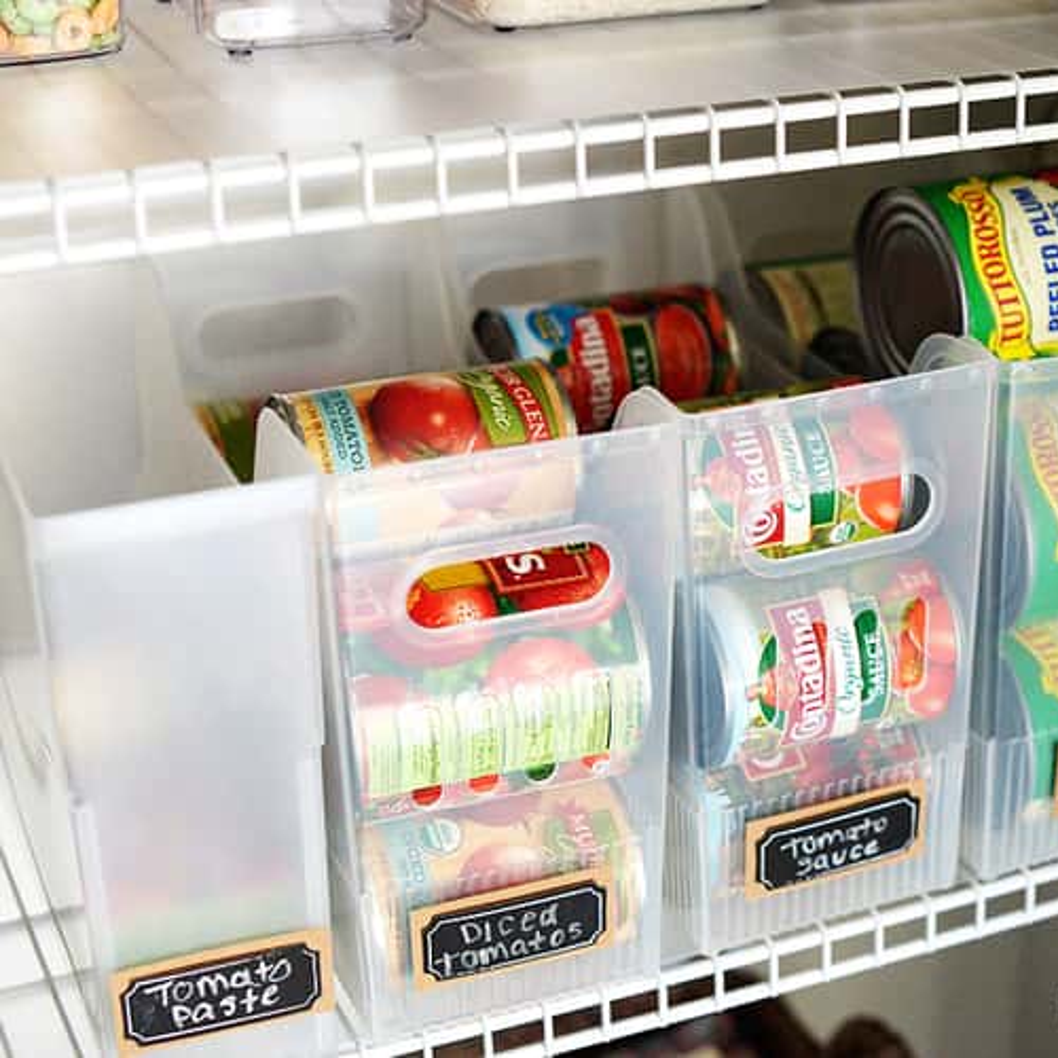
Comparing pixel (96, 870) and pixel (826, 242), the more distant object is pixel (826, 242).
The z-distance from the camera to the frosted plastic bin at (836, 703) is 1.18 metres.
The distance from the camera to pixel (777, 290) comes out to 1.38 metres.
Relative to the camera, pixel (263, 373) sits at a depth of 1.33 metres.
